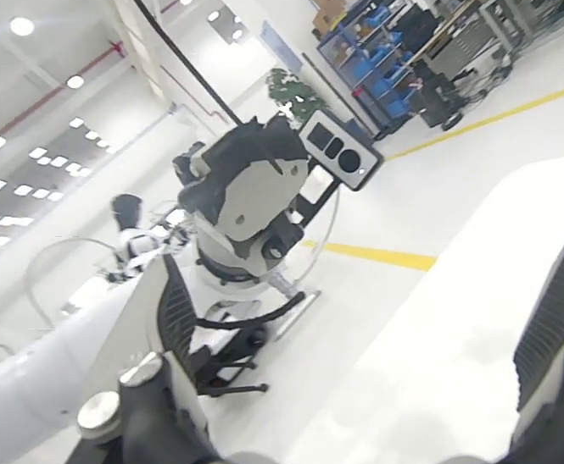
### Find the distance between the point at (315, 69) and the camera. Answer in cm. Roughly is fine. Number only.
520

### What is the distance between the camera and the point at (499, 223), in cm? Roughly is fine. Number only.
50

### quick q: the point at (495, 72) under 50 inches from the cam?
no

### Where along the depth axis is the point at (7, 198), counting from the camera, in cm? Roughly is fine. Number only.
756

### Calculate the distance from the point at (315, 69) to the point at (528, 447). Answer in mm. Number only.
5652

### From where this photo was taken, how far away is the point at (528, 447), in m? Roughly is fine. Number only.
0.06

